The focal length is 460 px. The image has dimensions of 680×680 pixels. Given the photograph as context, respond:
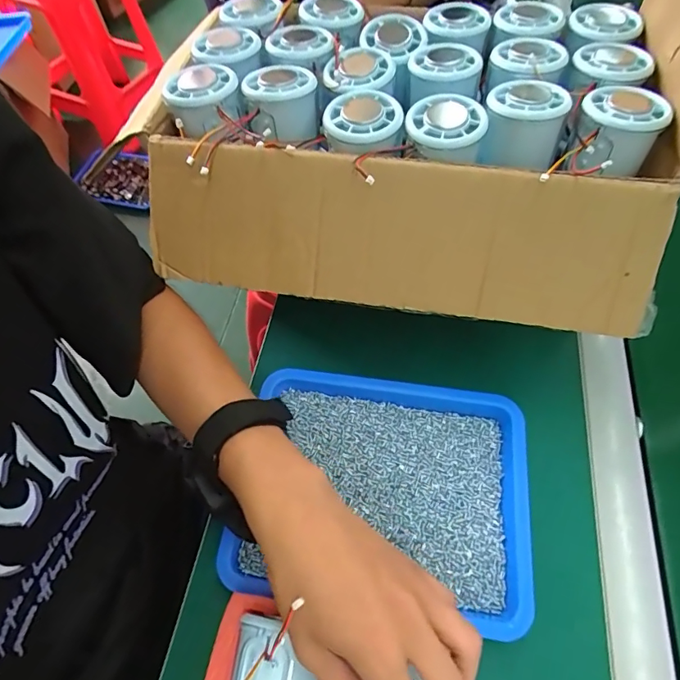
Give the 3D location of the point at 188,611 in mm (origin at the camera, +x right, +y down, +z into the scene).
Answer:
(-106, 191, 326)

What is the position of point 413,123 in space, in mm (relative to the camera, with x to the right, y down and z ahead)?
(51, -152, 326)

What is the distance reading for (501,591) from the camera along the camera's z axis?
1.067 feet

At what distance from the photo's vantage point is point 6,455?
0.260 m

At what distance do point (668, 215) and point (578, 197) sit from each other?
61 millimetres

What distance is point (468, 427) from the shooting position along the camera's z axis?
1.280ft

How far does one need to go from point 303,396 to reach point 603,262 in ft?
0.830

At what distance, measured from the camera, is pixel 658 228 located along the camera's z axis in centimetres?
31.3

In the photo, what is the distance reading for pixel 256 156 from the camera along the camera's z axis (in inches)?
13.05

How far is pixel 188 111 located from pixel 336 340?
234mm

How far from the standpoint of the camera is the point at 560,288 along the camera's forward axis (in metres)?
0.339

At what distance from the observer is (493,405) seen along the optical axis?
383 millimetres

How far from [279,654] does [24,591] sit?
163mm

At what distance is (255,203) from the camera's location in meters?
0.337

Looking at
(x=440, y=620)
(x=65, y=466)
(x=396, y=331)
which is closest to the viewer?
(x=440, y=620)

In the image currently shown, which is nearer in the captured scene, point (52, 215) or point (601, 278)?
point (52, 215)

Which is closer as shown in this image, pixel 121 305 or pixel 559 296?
pixel 121 305

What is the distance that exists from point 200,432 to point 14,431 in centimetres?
10.0

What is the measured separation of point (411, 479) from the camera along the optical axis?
370 mm

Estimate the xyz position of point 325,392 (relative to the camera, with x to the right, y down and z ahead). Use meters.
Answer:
(-0.012, 0.046, 0.403)

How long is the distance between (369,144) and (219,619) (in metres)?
0.344

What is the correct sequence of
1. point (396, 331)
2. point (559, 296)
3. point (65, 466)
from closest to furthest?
point (65, 466) < point (559, 296) < point (396, 331)

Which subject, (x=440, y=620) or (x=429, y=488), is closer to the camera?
(x=440, y=620)
